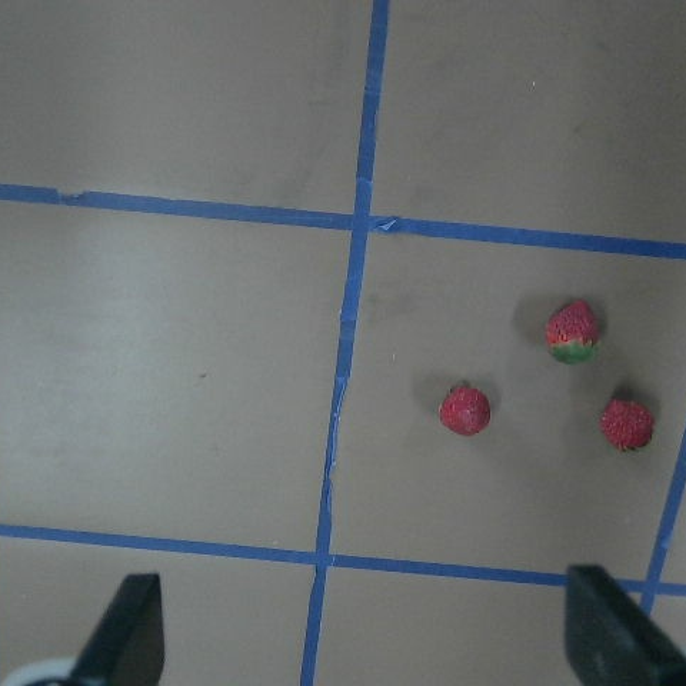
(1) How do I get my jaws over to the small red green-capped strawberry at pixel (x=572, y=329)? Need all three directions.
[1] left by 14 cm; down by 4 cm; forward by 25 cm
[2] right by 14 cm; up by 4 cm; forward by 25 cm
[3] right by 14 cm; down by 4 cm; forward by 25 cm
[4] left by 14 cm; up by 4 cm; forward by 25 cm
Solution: 2
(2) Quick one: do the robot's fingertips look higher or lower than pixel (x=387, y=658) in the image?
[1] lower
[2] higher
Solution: 2
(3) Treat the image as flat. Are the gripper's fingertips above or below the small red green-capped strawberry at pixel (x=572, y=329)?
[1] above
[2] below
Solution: 2
